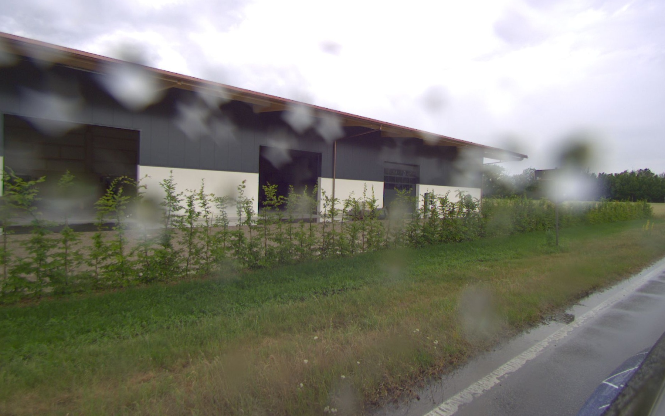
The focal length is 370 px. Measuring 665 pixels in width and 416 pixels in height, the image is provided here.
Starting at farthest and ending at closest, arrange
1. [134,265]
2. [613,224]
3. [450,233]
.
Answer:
1. [613,224]
2. [450,233]
3. [134,265]

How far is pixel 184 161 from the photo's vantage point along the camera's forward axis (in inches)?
892

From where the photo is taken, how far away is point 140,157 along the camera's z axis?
2086 cm

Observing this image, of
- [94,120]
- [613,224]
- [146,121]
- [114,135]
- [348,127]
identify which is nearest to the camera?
[94,120]

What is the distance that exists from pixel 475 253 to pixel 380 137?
24612 mm

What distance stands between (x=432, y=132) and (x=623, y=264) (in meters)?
24.9

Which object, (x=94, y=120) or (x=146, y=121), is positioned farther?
(x=146, y=121)

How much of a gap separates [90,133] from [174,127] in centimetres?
2168

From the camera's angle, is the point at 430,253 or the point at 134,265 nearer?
the point at 134,265

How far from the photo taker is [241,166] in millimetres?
25298

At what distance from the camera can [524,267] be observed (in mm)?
9088

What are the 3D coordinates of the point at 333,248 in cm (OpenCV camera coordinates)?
(2, 100, 943)

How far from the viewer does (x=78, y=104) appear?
1870 cm

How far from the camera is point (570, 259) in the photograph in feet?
30.0

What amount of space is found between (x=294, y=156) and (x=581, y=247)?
45290 millimetres

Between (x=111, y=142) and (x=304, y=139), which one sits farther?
(x=111, y=142)

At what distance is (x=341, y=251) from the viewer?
9518 millimetres

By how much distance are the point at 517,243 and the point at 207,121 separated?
1904 centimetres

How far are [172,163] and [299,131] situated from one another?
10.2m

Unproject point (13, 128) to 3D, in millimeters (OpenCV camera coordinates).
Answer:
(-29919, -7146, 33244)

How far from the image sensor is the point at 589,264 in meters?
7.91

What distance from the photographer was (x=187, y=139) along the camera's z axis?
74.5 ft

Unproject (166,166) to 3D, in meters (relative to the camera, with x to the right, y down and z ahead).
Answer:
(-10.10, -2.42, 21.94)
